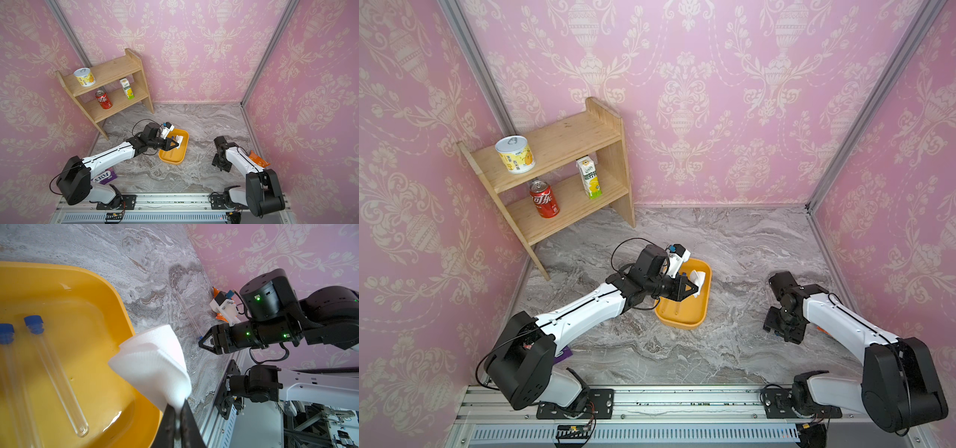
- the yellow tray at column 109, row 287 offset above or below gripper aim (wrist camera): Up 6.2 cm
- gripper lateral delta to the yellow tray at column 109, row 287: Left 10.0 cm
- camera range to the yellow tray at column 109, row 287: 18.2 cm
